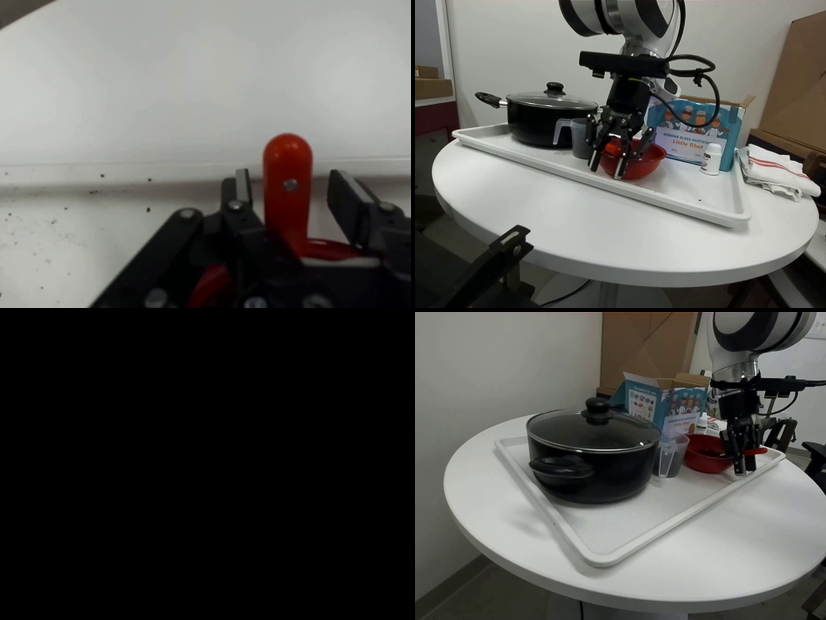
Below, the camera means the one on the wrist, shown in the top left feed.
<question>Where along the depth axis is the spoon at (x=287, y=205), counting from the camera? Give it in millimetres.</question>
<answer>138 millimetres.</answer>
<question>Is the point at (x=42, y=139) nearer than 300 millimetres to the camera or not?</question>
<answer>Yes.</answer>
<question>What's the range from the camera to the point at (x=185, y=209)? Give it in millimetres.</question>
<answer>118 millimetres.</answer>
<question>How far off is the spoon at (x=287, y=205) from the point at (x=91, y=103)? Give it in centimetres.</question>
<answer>14.4 centimetres.</answer>
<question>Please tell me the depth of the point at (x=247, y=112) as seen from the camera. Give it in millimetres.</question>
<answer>203 millimetres.</answer>
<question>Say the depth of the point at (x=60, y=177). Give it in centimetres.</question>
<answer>17.6 centimetres.</answer>
